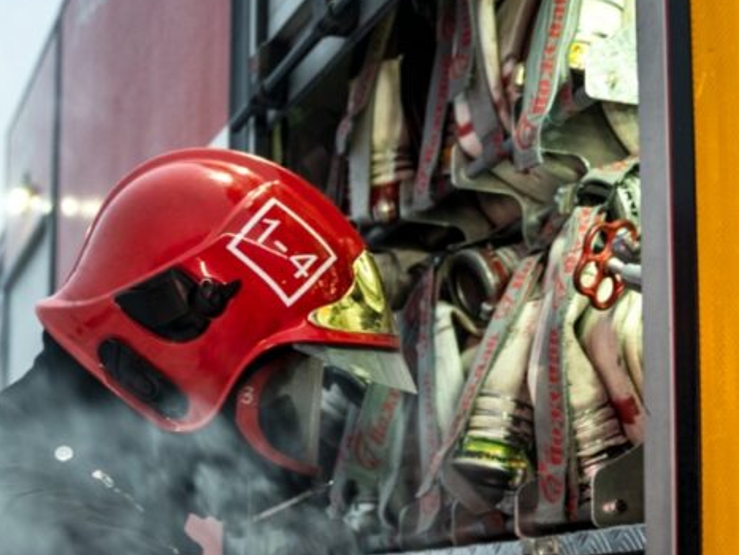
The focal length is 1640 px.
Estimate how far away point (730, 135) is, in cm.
106.6
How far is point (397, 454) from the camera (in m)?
1.861
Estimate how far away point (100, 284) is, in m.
1.478
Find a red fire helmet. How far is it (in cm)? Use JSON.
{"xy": [218, 289], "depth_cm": 144.4}
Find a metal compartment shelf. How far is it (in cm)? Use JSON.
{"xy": [506, 554], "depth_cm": 155.6}
